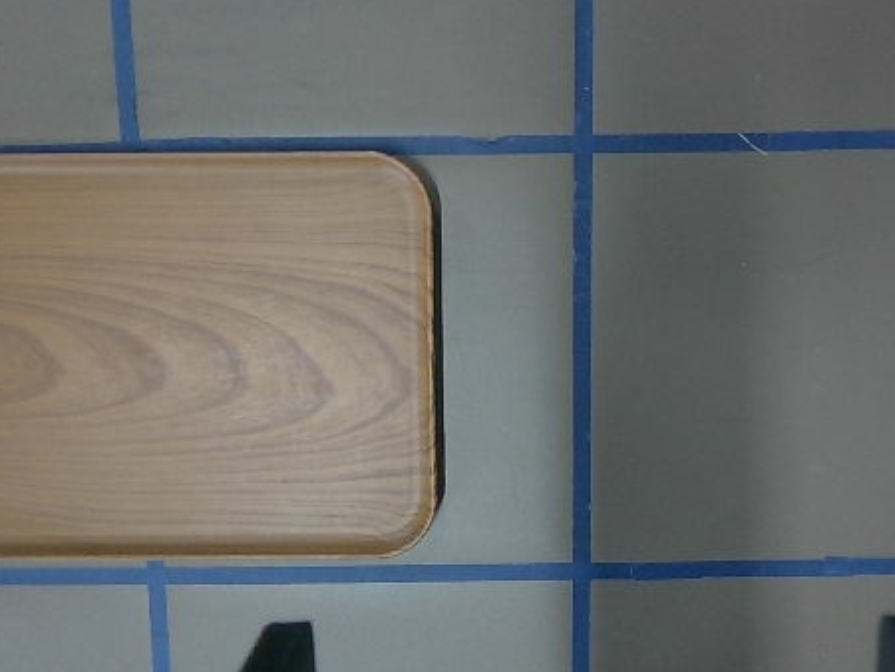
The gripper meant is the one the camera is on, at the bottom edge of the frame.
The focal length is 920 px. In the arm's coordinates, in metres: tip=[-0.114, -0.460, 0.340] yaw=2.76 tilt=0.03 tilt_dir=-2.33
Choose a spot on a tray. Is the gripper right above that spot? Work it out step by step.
Tray: at (152, 356)
Where the gripper would land: (538, 363)
Offset right in the picture ≈ -0.212 m
Offset up in the picture ≈ 0.008 m
Picture right, in the arm's axes = (cos(yaw), sin(yaw)) = (cos(2.76), sin(2.76)) = (-0.928, 0.372)
Picture up, in the arm's axes = (-sin(yaw), cos(yaw)) = (-0.372, -0.928)
Move = offset right * picture right + offset up * picture up = -0.212 * (-0.928, 0.372) + 0.008 * (-0.372, -0.928) = (0.194, -0.086) m
Target = tip + move = (-0.114, -0.460) + (0.194, -0.086) = (0.080, -0.546) m
Distance to move = sqrt(0.194^2 + (-0.086)^2) = 0.212 m
Lined up (within 0.02 m)? 0.212 >= 0.02, so no
